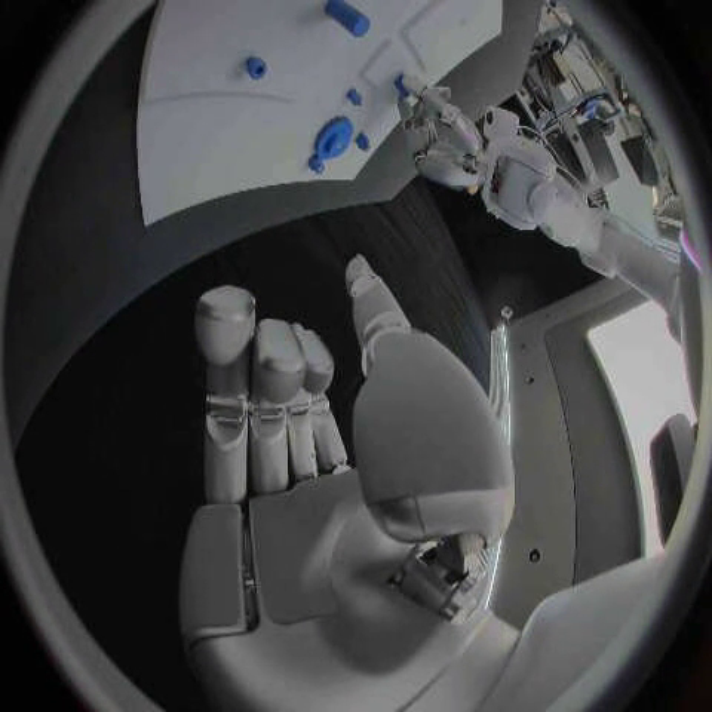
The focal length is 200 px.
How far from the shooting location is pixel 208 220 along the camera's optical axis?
7.57 inches

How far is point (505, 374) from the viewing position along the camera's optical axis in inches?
91.15

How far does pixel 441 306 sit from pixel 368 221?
3.088ft

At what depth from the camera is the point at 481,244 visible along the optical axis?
2411mm

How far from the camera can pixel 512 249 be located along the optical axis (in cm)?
222.4

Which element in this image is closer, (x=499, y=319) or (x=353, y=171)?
(x=353, y=171)

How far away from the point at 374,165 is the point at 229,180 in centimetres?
34.9

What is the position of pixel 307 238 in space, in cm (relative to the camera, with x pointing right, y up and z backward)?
(-19.2, 42.7, -83.8)

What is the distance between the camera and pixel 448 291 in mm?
1893

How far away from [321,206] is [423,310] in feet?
3.97

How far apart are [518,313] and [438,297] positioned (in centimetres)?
222.3

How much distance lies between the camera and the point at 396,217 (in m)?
1.43

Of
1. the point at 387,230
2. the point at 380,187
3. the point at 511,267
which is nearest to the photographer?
the point at 380,187

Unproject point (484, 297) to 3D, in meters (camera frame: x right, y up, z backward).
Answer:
(2.168, 0.752, -2.754)

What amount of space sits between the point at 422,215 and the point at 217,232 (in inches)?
81.86

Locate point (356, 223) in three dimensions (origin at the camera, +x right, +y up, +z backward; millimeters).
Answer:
(39, 625, -1084)

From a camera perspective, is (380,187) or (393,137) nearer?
(393,137)

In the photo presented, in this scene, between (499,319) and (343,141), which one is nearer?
(343,141)

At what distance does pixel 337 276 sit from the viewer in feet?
3.04

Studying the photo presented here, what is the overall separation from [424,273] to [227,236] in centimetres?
160.4

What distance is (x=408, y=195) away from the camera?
5.506ft

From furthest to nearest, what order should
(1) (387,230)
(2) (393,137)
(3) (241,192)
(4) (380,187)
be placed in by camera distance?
1. (1) (387,230)
2. (4) (380,187)
3. (2) (393,137)
4. (3) (241,192)

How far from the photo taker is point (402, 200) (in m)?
1.56
